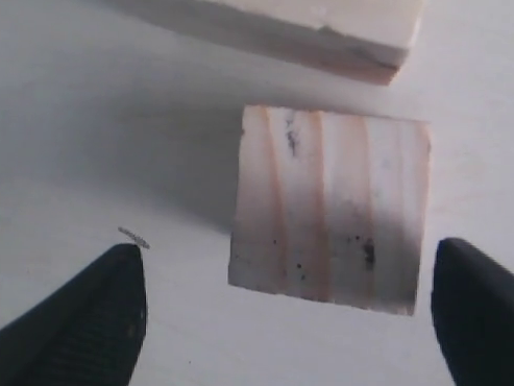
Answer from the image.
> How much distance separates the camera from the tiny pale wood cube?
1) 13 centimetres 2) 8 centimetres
1) 13 centimetres
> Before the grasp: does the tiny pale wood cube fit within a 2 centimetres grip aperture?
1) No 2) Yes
1) No
